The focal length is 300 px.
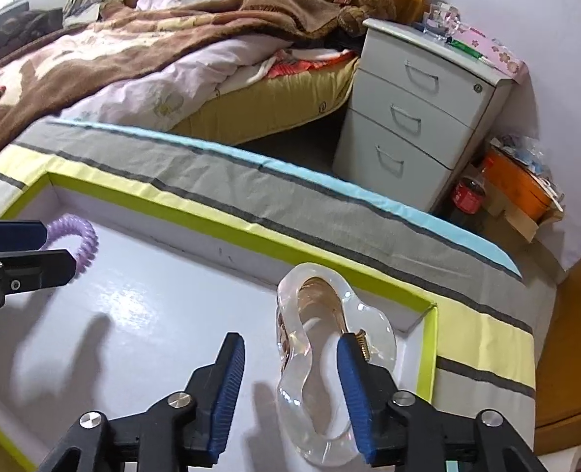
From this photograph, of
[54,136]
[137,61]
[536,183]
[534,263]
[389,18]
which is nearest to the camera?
[54,136]

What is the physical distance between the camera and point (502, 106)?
2.576 feet

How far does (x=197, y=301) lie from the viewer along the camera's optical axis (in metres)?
0.15

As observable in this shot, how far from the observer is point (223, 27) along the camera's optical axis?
24.74 inches

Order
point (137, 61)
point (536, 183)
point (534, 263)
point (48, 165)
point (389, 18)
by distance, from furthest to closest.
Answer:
point (534, 263) > point (389, 18) > point (536, 183) > point (137, 61) > point (48, 165)

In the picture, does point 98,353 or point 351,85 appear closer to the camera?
point 98,353

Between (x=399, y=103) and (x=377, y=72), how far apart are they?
0.11 m

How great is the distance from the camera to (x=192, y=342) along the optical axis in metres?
0.14

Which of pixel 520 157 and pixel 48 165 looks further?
pixel 520 157

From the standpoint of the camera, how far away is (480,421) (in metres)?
0.06

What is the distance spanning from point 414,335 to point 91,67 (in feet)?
2.62

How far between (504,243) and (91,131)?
1.14 metres

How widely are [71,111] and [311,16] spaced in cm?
78.7

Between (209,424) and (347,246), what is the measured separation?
151 millimetres

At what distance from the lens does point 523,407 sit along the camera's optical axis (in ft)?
0.43

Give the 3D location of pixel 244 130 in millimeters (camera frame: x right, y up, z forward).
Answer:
(-115, 267, 727)

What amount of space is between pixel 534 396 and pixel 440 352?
0.299 feet

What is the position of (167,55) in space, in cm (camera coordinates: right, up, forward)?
(-29.8, 45.4, 60.6)

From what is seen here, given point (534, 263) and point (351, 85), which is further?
point (534, 263)

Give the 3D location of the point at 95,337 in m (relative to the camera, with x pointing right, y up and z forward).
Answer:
(-0.105, -0.052, 0.131)

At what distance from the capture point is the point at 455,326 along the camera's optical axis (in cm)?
16.7

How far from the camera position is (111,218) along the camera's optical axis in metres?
0.18

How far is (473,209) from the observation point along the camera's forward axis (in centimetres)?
83.1
